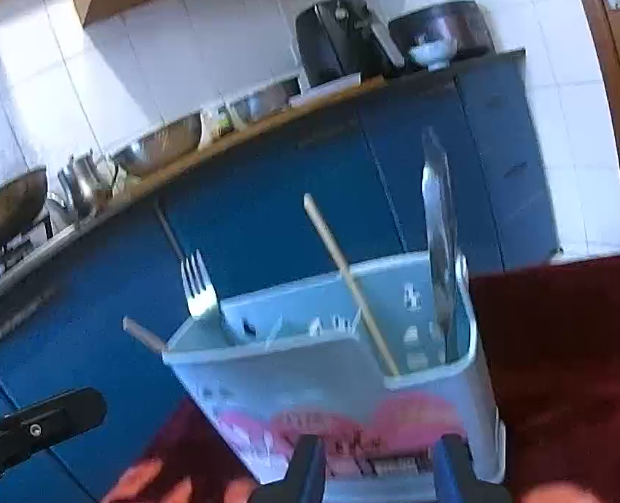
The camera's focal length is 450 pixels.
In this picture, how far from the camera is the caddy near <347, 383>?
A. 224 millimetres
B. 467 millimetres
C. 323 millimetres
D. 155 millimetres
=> A
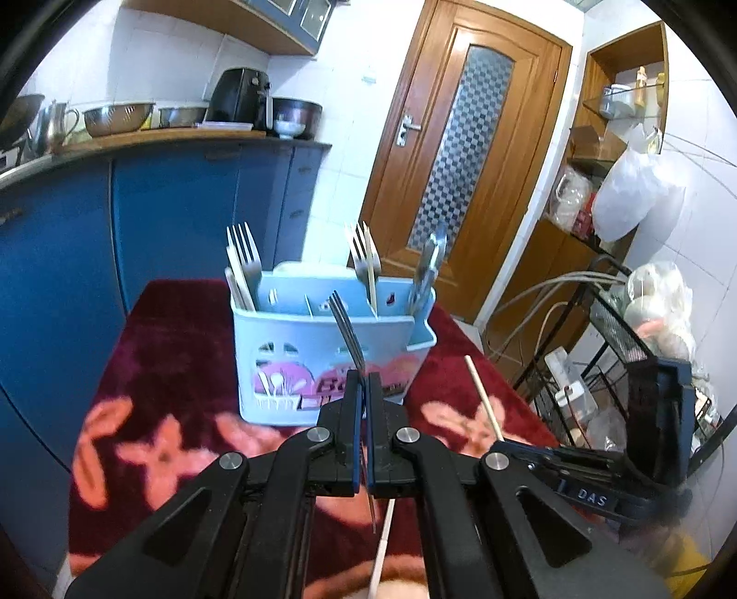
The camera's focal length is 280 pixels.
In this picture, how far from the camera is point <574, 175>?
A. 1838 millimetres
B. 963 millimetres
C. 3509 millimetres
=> B
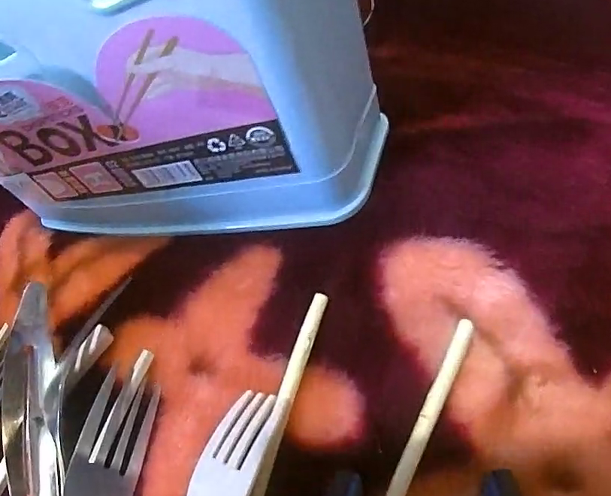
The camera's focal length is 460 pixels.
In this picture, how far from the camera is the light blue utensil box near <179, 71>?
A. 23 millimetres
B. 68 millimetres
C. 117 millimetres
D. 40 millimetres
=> C
